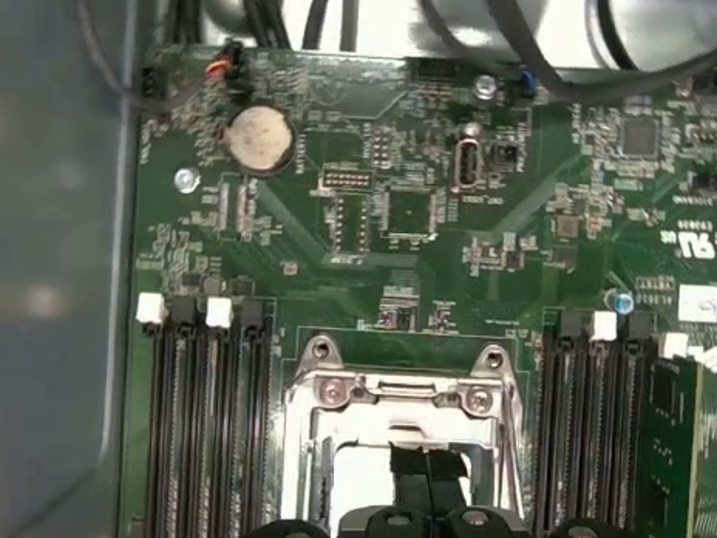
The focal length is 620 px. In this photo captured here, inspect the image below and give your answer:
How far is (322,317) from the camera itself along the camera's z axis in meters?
0.201

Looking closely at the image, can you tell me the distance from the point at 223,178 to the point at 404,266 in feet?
0.214

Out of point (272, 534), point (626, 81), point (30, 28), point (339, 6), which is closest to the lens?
point (272, 534)

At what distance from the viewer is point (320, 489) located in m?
0.201

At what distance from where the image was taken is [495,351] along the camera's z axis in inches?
7.78

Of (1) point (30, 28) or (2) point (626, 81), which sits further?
(2) point (626, 81)

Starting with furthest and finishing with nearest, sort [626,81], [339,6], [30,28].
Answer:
[339,6]
[626,81]
[30,28]

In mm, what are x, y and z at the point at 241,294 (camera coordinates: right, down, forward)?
(-38, 8, 201)

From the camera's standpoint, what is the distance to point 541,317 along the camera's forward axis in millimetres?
198

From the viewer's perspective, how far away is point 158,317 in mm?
185

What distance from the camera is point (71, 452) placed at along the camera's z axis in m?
0.178

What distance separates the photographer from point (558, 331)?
190 mm

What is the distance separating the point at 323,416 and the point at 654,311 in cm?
11.3

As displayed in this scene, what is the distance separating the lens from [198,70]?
199mm

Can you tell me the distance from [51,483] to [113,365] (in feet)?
0.130

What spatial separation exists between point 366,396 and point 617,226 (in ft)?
0.322

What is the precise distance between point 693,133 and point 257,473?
0.181 meters

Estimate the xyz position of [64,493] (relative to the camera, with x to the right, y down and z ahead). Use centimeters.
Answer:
(-8.1, 6.2, 17.5)

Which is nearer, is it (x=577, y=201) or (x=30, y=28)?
(x=30, y=28)

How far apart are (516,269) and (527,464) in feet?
0.208

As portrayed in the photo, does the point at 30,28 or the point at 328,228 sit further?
the point at 328,228

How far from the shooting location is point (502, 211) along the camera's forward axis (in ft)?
0.647

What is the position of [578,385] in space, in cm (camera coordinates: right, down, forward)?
(7.1, 3.8, 19.6)
